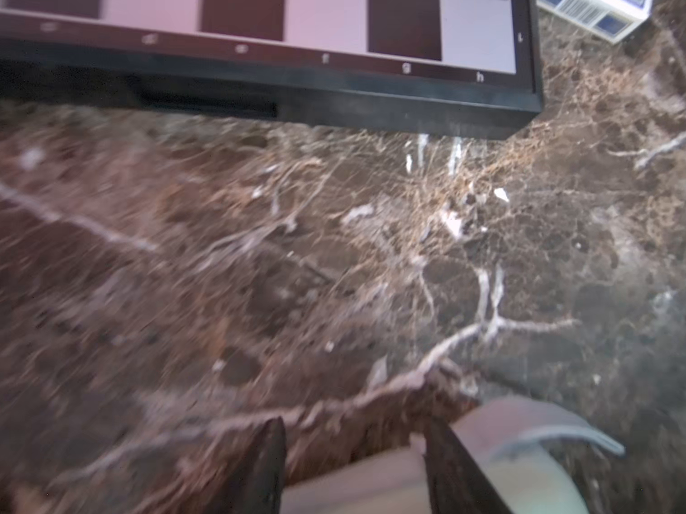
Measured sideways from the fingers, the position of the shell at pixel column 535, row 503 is 7 cm to the right.
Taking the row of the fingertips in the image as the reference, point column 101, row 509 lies below it.
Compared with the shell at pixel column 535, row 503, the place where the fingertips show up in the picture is higher.
